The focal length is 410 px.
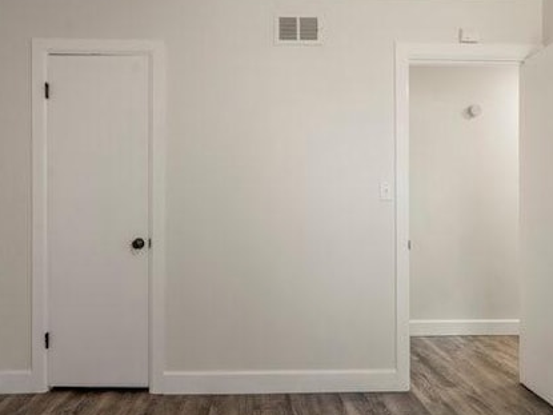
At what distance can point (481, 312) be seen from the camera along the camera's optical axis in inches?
151

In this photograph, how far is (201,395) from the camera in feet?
8.32

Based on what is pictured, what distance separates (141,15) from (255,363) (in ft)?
7.54

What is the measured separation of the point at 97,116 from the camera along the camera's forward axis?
8.38 ft

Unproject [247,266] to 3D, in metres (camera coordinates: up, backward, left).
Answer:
(-0.37, -2.59, 0.19)

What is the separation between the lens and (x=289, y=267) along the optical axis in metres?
2.61

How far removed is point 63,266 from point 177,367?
3.15ft

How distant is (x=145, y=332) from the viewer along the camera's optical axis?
256 centimetres

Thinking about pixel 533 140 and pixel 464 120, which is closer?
pixel 533 140

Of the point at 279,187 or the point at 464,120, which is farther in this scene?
the point at 464,120

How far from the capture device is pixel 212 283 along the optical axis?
8.46 feet

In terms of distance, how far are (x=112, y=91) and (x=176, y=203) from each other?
2.66 ft

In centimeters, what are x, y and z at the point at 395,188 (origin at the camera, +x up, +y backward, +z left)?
(12, -262, -75)

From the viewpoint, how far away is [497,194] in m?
3.86

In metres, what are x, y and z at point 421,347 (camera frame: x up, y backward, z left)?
(-1.17, -3.46, -1.22)

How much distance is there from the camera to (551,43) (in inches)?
100.0

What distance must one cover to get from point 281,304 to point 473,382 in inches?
54.9

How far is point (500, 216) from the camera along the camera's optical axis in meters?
3.86

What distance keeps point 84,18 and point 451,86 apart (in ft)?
10.1

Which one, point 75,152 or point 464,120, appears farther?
point 464,120

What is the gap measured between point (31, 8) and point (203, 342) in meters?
2.34
